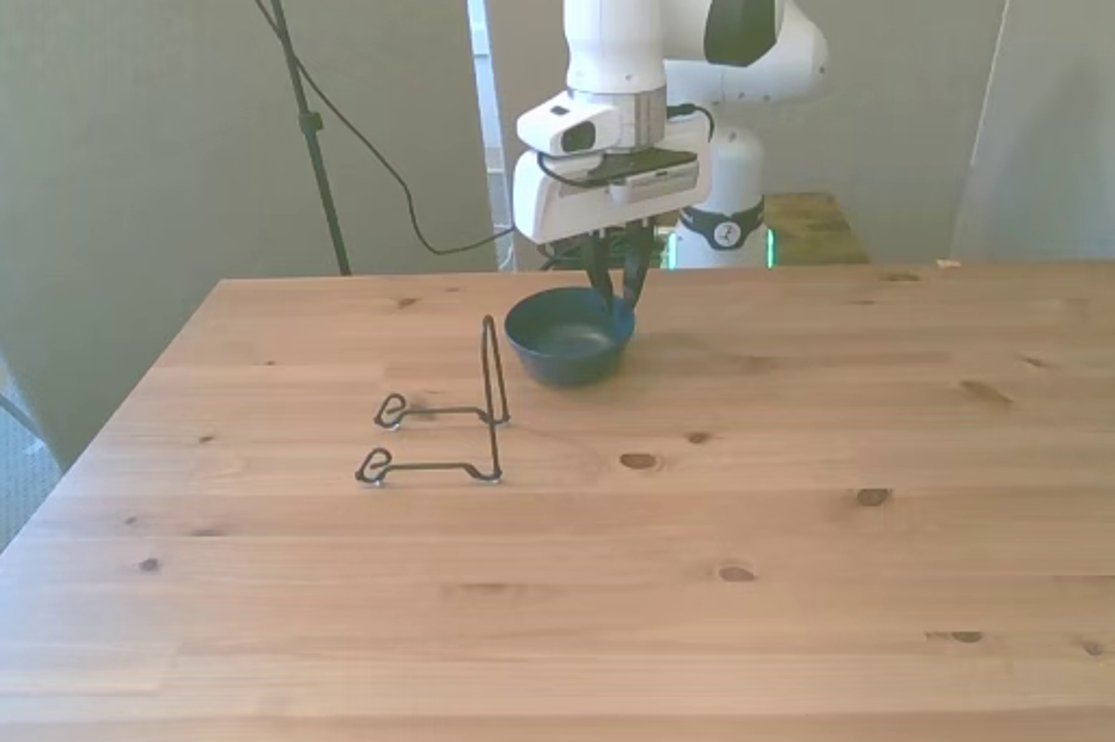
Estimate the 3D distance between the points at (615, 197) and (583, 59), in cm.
12.7
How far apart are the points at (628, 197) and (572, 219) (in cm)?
6.0
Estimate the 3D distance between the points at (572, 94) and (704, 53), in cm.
12.9
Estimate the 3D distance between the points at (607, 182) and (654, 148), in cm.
5.4
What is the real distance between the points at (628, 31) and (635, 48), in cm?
1.5
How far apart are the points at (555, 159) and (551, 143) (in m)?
0.014
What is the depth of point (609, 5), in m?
0.663
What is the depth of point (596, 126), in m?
0.702
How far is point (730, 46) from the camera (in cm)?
73.1
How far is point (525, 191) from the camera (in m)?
0.722
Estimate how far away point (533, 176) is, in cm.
70.9
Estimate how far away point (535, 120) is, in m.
0.722
